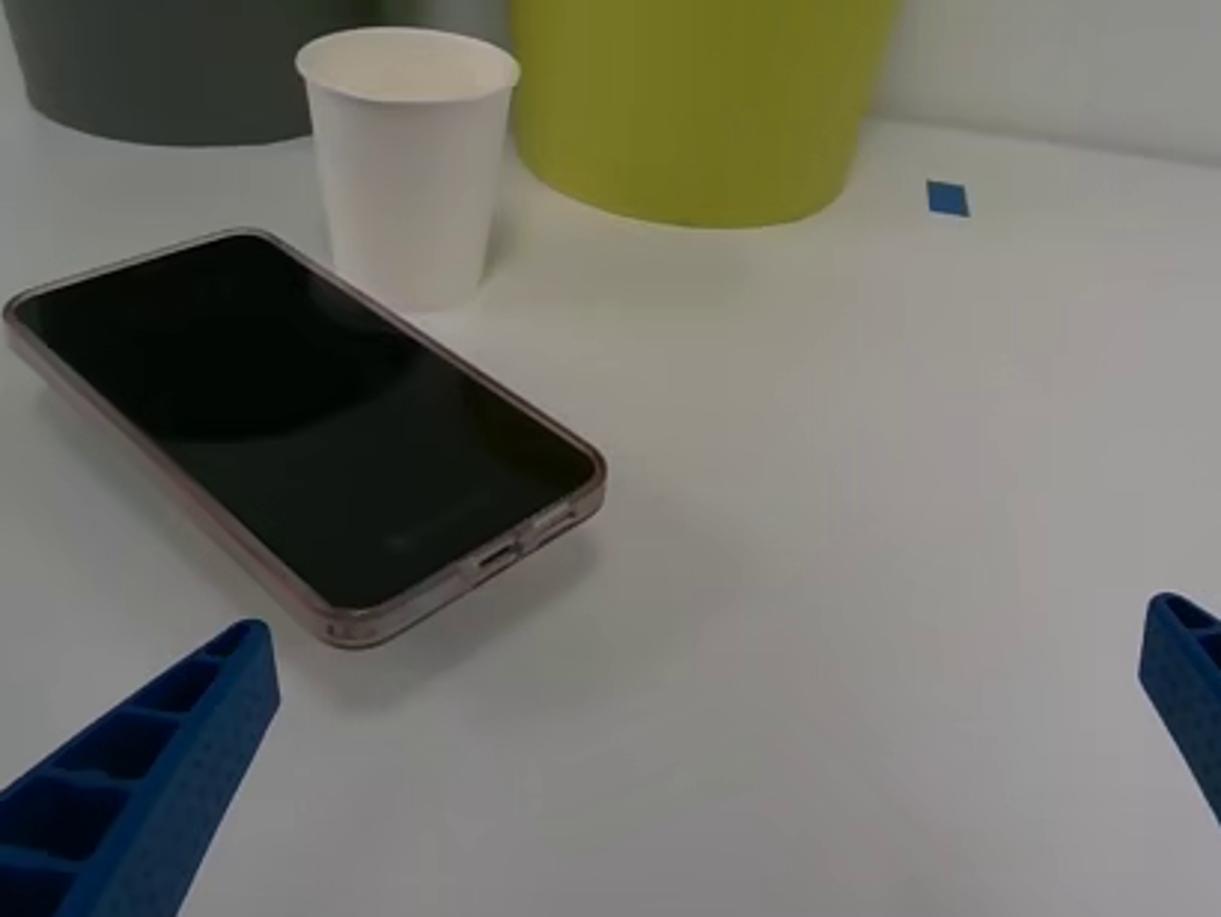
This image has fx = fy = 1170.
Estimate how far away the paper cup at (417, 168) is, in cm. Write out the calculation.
True size ≈ 5.9 cm
Endpoints: (317, 151), (496, 183)
Size in the image = √((496 − 317)² + (183 − 151)²) = 182 px
Distance from the camera = focal length × true size ÷ size in the image = 1170 × 5.9 ÷ 182 = 37.9 cm
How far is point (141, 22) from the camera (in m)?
0.47
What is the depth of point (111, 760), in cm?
12.1
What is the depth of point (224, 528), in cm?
25.3
